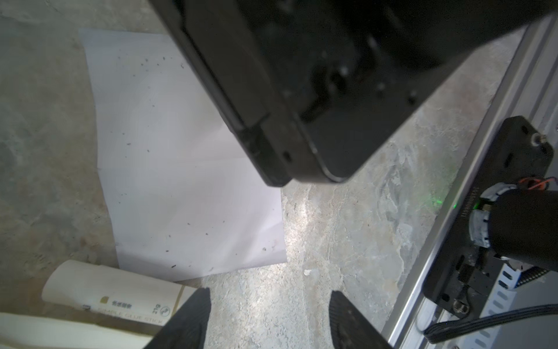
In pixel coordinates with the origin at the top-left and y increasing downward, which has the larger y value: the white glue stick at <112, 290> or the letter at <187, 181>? the white glue stick
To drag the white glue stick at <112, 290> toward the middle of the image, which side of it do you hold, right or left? right
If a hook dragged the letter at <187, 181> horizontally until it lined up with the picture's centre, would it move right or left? right
